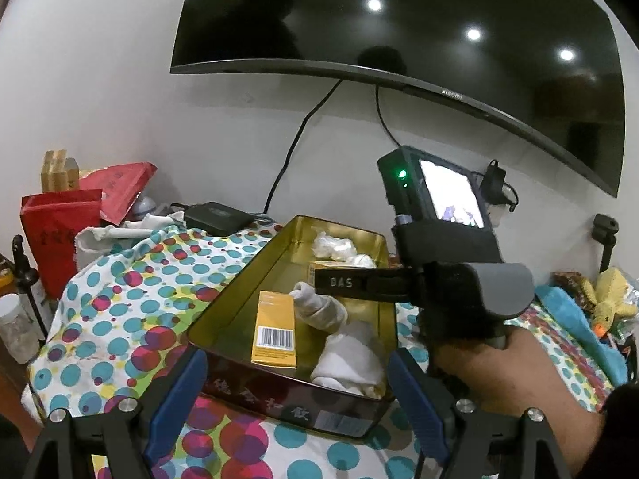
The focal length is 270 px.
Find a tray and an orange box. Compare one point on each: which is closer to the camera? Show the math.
Tray: pixel (230, 293), depth ≈ 25.0 cm
Orange box: pixel (274, 328), depth ≈ 19.8 cm
Compare the depths: 19.8 < 25.0
Answer: orange box
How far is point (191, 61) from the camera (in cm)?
34.1
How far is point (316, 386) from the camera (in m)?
0.158
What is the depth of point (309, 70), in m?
0.346
